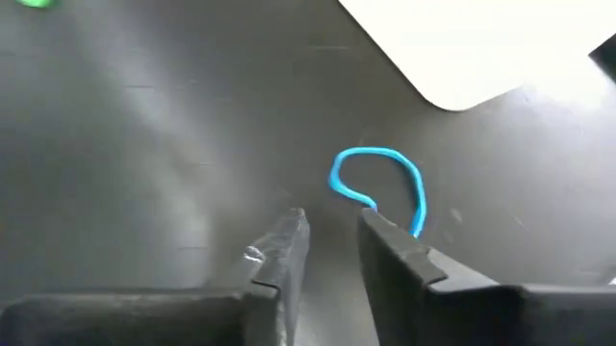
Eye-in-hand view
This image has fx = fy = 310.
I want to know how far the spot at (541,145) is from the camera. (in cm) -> 19.8
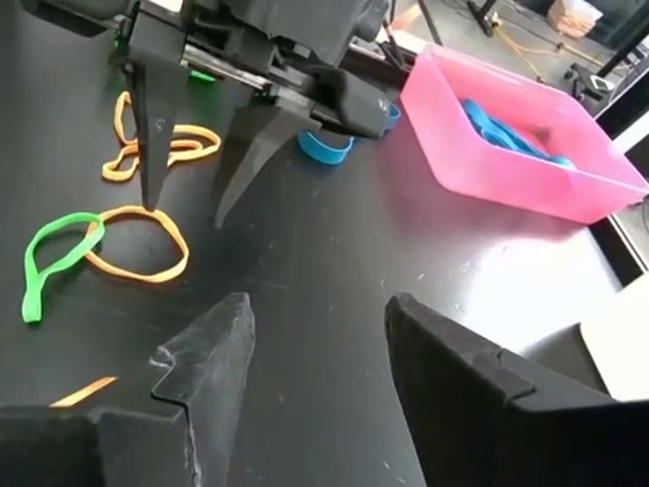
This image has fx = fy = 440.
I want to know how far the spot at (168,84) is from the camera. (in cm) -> 19.3
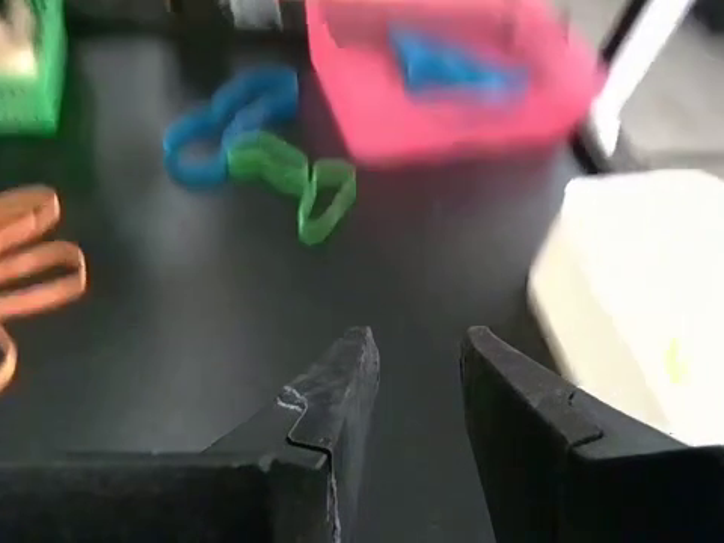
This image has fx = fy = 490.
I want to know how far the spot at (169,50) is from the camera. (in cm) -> 48.1
